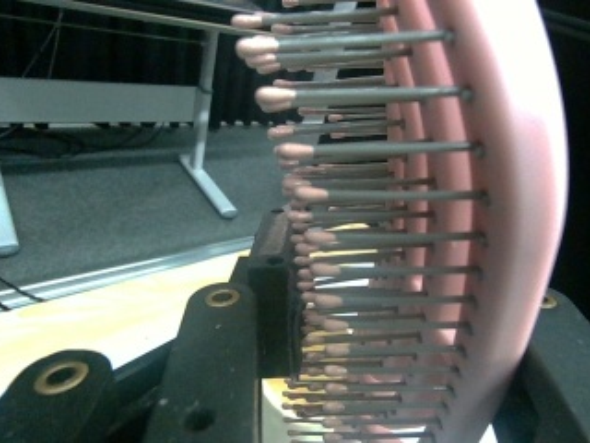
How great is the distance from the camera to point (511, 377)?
66mm

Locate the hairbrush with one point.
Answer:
(482, 185)

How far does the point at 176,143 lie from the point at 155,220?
2.209 ft

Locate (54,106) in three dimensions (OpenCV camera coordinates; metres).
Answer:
(-0.837, -0.402, 1.441)

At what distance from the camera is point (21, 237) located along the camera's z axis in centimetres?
131.0

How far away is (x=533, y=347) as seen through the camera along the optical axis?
62mm

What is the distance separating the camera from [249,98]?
7.623ft

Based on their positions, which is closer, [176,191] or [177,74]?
[176,191]

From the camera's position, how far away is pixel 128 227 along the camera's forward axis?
4.804 ft

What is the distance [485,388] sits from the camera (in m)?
0.067

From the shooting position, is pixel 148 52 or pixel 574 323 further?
pixel 148 52

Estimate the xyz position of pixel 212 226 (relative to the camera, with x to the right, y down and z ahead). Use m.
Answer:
(-0.317, 0.018, 1.586)

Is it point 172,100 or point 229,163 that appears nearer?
point 172,100

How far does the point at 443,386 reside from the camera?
73mm

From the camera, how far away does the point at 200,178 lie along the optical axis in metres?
1.791

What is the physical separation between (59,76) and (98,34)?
22.1 cm

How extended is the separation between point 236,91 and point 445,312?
91.36 inches

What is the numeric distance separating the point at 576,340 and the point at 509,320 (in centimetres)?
1.3
